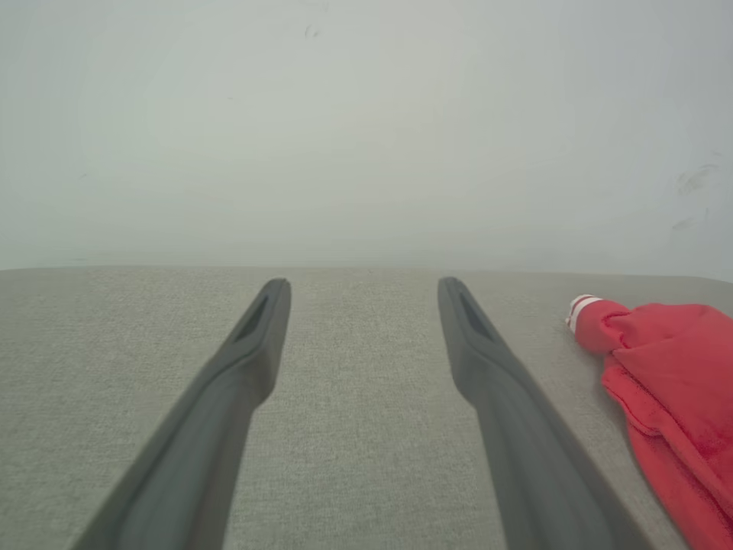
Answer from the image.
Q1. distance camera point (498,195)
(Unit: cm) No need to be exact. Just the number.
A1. 63

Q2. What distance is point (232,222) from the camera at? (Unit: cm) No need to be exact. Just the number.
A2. 59

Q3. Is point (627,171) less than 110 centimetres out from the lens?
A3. Yes

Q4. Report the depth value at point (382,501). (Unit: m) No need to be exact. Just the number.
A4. 0.20

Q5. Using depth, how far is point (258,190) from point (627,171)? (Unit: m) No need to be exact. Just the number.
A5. 0.64

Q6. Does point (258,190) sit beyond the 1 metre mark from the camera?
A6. No

